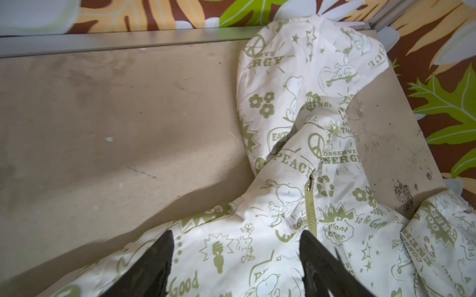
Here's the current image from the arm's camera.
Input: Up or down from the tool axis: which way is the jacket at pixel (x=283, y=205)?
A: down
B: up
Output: A: down
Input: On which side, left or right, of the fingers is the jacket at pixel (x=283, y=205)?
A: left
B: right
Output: B: right
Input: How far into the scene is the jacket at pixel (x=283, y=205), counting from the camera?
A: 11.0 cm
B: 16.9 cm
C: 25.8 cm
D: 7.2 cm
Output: B: 16.9 cm
